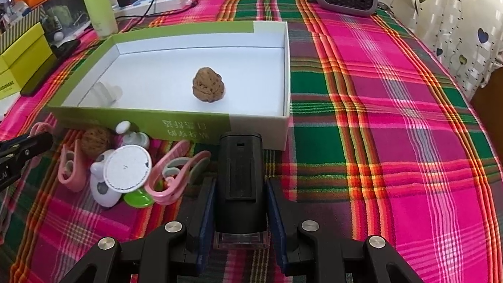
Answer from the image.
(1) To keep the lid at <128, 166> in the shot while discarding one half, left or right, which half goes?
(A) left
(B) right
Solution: B
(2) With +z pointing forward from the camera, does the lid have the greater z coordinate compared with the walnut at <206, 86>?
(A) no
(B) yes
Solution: A
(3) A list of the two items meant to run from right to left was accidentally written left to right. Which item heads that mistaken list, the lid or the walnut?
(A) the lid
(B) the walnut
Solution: A
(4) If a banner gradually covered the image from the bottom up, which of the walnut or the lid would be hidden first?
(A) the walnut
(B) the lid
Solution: B
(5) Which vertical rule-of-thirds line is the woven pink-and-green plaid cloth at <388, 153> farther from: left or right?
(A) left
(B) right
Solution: A
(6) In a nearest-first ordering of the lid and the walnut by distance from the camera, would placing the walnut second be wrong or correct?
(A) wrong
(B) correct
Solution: B
